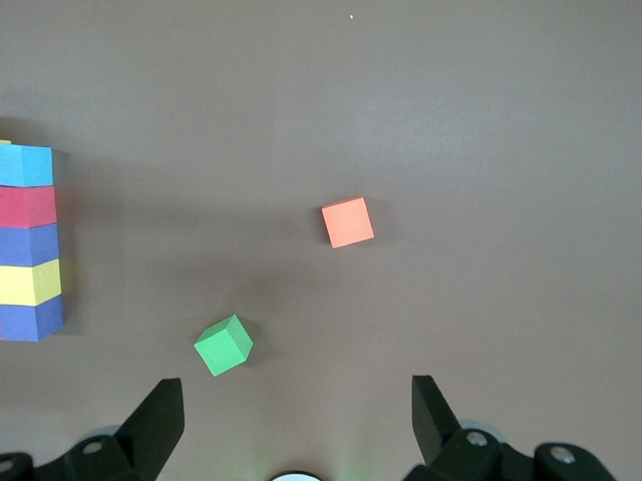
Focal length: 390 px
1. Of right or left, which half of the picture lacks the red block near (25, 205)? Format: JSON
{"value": "right"}
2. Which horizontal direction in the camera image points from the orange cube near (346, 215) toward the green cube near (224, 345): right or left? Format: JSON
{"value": "left"}
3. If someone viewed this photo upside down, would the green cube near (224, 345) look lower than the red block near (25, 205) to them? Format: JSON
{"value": "no"}
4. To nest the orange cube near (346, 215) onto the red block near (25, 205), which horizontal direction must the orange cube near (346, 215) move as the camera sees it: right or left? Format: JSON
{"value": "left"}
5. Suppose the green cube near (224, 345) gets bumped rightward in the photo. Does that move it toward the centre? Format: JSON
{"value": "yes"}
